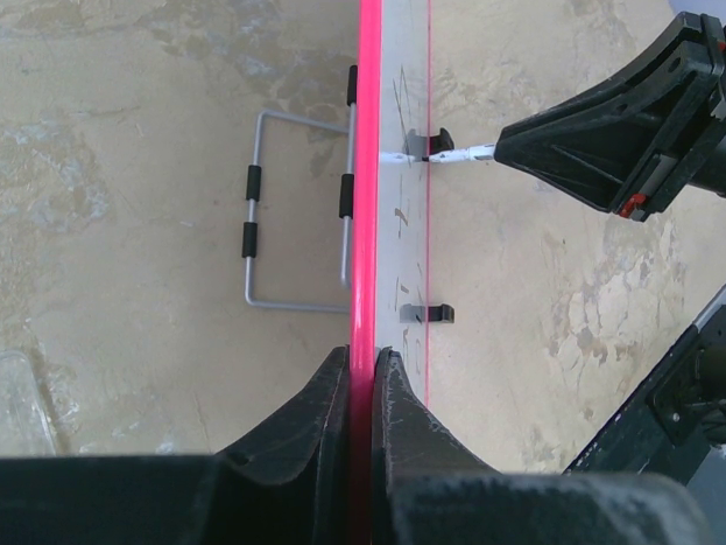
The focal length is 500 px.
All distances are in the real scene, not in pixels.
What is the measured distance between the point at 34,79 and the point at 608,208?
38.1 centimetres

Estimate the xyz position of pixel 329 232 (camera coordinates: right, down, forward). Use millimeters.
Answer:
(-27, -32, 411)

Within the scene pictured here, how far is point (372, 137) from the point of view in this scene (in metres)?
0.129

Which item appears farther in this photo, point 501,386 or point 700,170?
point 501,386

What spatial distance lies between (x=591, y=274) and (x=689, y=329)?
0.561ft

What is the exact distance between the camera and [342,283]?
410mm

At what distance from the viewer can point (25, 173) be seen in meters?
0.333

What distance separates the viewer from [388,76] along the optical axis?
0.144 meters

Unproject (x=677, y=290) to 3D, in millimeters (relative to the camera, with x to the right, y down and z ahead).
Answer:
(381, 21, 580)

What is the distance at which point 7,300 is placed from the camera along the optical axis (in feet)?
1.053

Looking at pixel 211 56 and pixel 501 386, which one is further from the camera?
pixel 501 386

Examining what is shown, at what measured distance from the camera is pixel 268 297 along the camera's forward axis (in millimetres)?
385

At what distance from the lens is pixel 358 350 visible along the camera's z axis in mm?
120

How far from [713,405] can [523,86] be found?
41.9 centimetres

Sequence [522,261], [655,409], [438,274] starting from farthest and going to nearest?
[655,409], [522,261], [438,274]

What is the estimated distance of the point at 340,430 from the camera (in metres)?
0.091

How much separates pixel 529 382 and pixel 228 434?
28.1 cm

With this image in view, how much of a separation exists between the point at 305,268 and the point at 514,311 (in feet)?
0.692

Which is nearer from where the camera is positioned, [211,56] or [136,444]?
[136,444]

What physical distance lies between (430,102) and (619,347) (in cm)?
33.1

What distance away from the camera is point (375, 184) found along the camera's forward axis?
0.128 metres

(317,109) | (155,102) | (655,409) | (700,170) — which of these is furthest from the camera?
(655,409)

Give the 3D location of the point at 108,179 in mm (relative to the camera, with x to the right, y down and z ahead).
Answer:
(-174, -64, 352)
